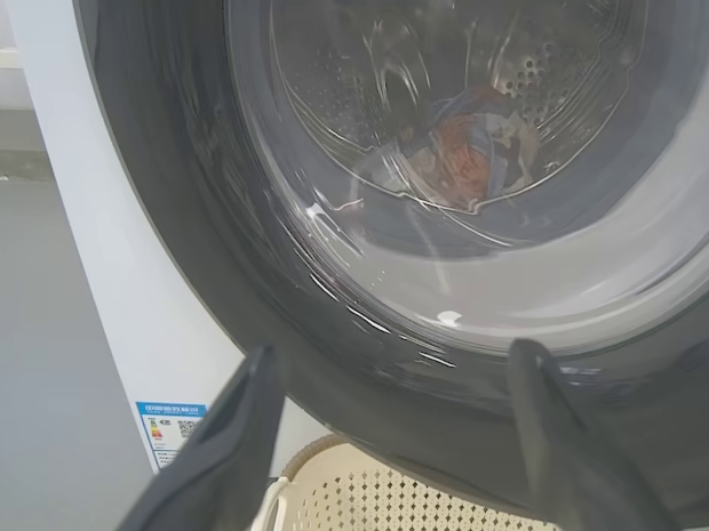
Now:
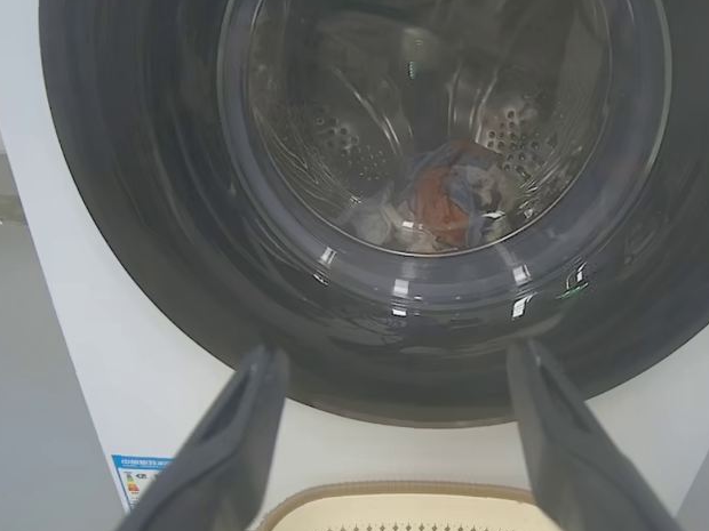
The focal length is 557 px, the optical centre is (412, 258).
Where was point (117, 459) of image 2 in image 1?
[141, 406]
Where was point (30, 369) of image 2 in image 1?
[46, 323]
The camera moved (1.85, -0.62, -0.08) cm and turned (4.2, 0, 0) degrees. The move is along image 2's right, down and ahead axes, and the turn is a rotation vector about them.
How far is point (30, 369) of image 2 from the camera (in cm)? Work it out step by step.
Match in image 1: (46, 323)
Lens distortion: too large to triangulate
Depth ≈ 74.2 cm
